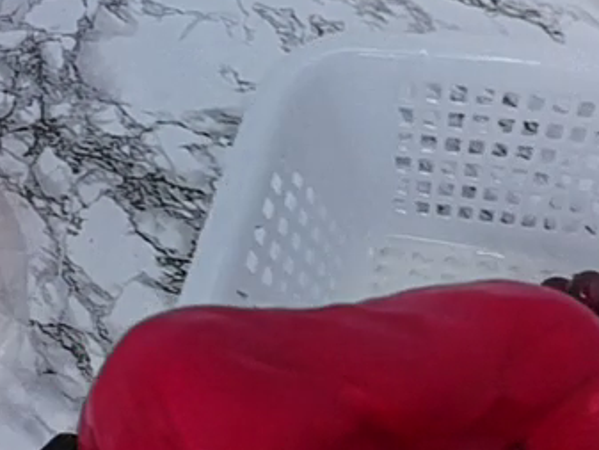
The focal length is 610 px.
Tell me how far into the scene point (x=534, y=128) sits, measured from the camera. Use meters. 0.236
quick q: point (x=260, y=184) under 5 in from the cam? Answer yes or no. no
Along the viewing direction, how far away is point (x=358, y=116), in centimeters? 24.6
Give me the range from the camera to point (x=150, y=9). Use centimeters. 40.2
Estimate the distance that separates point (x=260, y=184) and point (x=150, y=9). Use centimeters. 25.2
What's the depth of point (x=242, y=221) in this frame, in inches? 8.0
